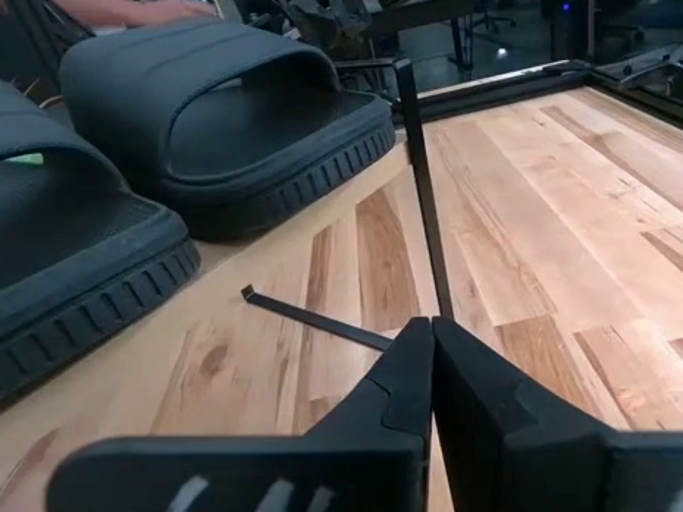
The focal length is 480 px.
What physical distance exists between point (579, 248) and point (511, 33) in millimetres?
3585

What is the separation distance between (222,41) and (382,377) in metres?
0.16

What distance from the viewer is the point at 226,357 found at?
0.35 m

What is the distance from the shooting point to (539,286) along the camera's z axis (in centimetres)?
32.7

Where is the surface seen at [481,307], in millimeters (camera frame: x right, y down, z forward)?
(98, 36, 326)

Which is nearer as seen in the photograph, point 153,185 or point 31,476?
point 153,185

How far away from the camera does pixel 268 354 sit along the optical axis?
0.34 meters

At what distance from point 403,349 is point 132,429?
0.29 metres

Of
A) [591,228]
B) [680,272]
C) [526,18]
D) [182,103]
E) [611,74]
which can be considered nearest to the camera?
[182,103]

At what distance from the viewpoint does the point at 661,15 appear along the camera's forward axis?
10.100ft

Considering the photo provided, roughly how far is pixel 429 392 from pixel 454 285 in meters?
0.29

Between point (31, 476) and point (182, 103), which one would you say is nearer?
point (182, 103)

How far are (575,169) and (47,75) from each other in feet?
2.26

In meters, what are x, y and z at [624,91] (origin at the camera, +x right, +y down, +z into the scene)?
(0.368, -0.214, 0.584)

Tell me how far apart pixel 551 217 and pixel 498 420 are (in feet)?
1.24

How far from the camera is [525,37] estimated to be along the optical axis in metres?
3.34

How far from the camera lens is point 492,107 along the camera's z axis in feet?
2.27

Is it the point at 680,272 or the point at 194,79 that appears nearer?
the point at 194,79

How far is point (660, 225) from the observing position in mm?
347

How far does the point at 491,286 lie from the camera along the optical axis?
34.2 centimetres

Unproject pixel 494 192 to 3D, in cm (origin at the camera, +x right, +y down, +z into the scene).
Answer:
(15.2, -6.3, 46.3)

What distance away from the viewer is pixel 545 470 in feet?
0.15

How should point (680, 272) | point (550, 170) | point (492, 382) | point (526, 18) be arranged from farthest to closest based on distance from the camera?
point (526, 18) > point (550, 170) > point (680, 272) > point (492, 382)
